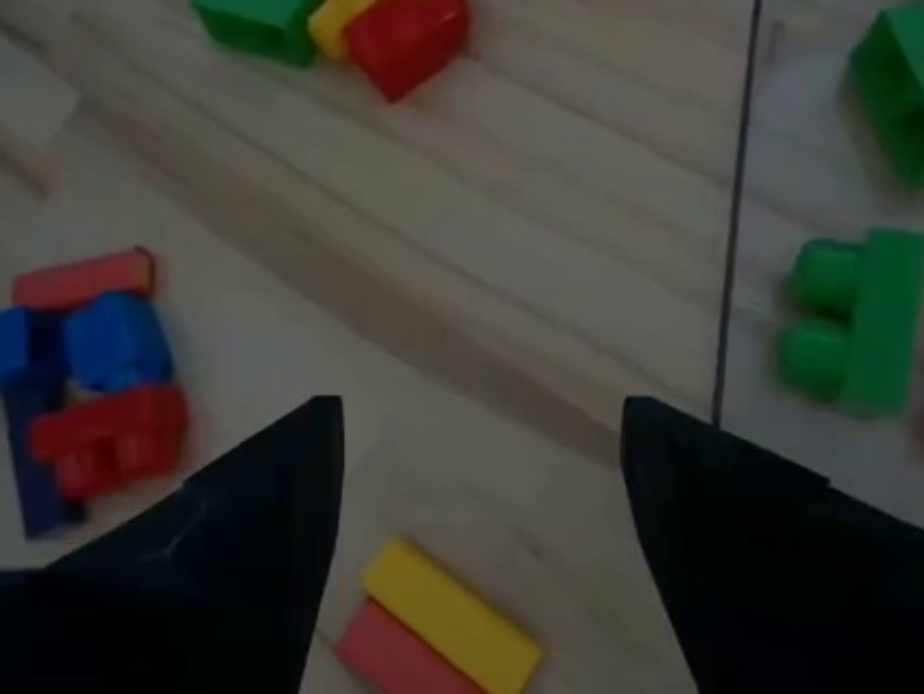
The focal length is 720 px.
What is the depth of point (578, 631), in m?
0.28
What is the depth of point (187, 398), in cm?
34.8
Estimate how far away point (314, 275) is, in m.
0.35
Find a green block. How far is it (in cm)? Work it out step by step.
Location: (857, 280)
Edge pixels: (838, 404), (862, 243)
Apparent span = sqrt((862 - 838)**2 + (404 - 243)**2) = 163 px
Actual span ~ 6.0 cm
Distance = focal length * actual span / apparent span = 720 * 6.0 / 163 = 26.5 cm
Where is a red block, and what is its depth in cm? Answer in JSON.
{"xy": [407, 36], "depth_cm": 33.7}
